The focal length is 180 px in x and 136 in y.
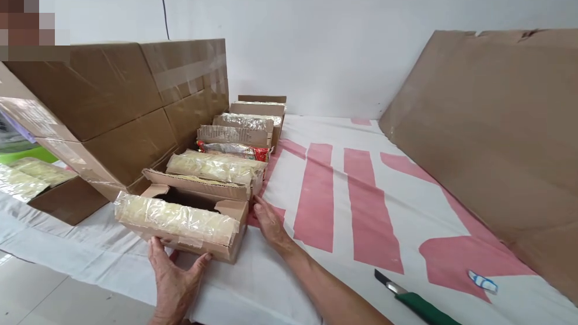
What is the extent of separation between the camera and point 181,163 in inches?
14.98

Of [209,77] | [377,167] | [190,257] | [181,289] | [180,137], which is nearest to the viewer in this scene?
[181,289]

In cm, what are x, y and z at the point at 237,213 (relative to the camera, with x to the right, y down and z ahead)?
(-8.6, 11.6, 29.5)

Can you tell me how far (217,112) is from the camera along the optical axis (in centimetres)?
67.0

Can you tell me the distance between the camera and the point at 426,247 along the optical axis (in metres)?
0.461

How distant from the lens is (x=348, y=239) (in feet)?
1.457

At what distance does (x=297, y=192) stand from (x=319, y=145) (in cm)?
33.5

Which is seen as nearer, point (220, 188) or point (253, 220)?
point (220, 188)

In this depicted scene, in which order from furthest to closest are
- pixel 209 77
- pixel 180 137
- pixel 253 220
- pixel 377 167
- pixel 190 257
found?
pixel 377 167 > pixel 209 77 > pixel 180 137 > pixel 253 220 > pixel 190 257

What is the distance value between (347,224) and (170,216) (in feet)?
1.330

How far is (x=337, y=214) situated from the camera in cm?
50.2

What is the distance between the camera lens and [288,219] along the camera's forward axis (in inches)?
18.03

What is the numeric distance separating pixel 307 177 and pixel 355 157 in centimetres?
23.5

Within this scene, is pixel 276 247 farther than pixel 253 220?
No

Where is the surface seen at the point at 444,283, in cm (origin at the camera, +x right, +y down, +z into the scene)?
(27.4, 29.6, 39.9)

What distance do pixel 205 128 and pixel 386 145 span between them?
0.703 m

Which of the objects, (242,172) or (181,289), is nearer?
(181,289)

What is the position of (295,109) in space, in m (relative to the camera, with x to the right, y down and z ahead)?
(0.020, -0.379, 1.084)

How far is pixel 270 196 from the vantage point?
514 millimetres

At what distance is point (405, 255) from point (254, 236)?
312 mm

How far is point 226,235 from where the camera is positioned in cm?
24.5

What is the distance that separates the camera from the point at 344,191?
584mm

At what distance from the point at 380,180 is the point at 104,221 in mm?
790
